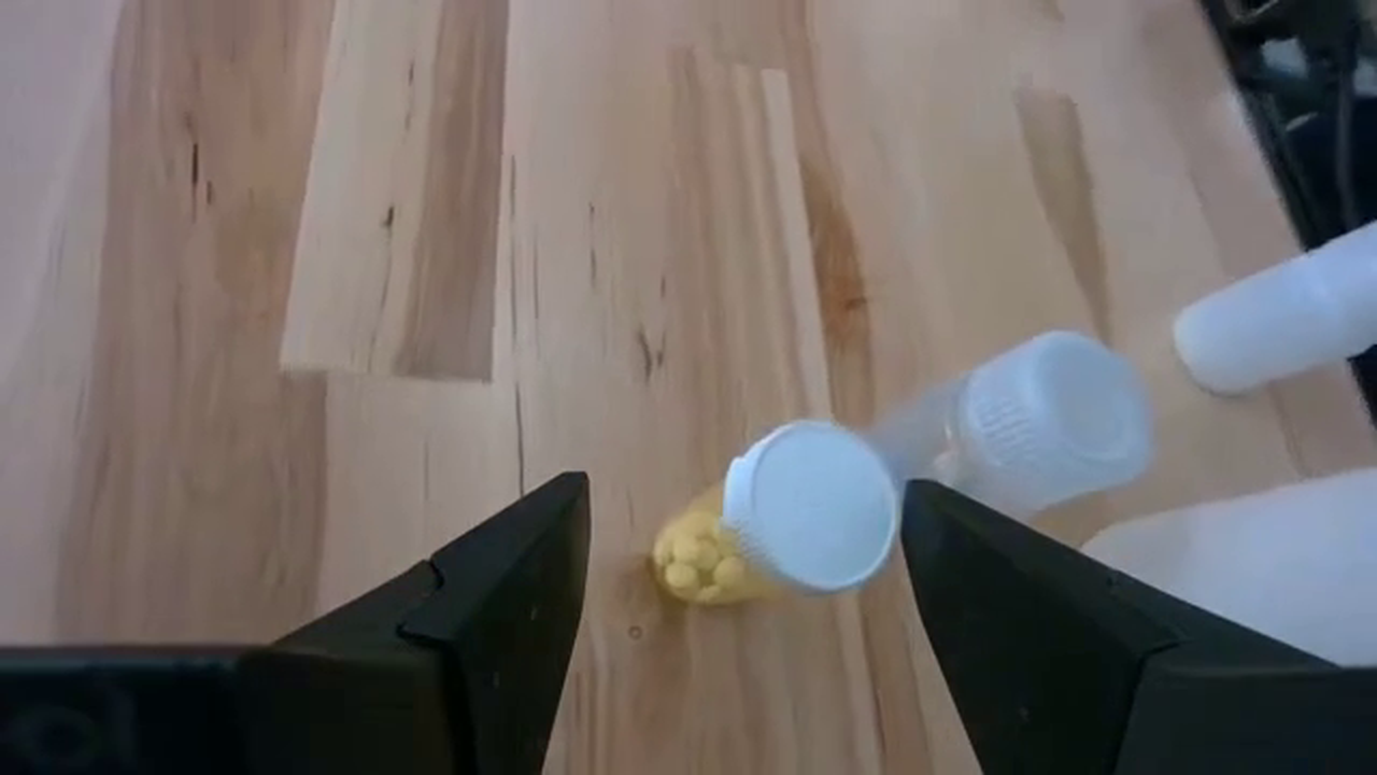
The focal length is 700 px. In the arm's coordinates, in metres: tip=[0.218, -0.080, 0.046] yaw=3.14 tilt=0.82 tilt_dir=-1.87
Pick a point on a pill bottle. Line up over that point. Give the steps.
Pill bottle: at (786, 517)
Where the gripper would land: (757, 515)
Offset right in the image ~ 0.003 m
Offset up in the image ~ -0.002 m
Image right, in the arm's axes = (cos(yaw), sin(yaw)) = (cos(3.14), sin(3.14)) = (-1.000, 0.002)
Image up, in the arm's axes = (-sin(yaw), cos(yaw)) = (-0.002, -1.000)
Move = offset right * image right + offset up * image up = 0.003 * (-1.000, 0.002) + (-0.002) * (-0.002, -1.000) = (-0.003, 0.002) m
Goal = tip + move = (0.218, -0.080) + (-0.003, 0.002) = (0.215, -0.078) m
Length of the move = sqrt((-0.003)**2 + 0.002**2) = 0.004 m
Lined up before the move (within 0.02 m)? 0.004 < 0.02, so yes
